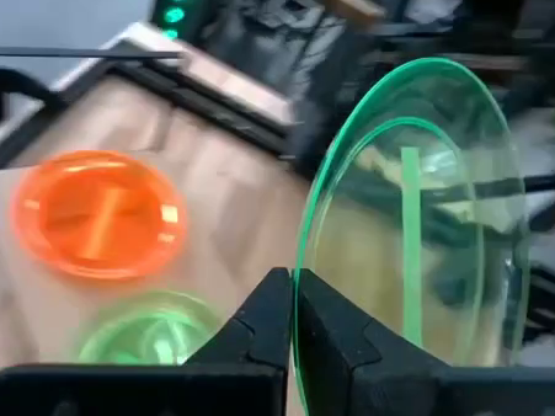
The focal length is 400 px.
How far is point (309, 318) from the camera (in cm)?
8.1
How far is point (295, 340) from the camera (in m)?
0.090
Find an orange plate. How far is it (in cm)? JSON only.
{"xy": [99, 207], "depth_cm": 40.9}
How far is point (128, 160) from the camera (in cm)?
44.6
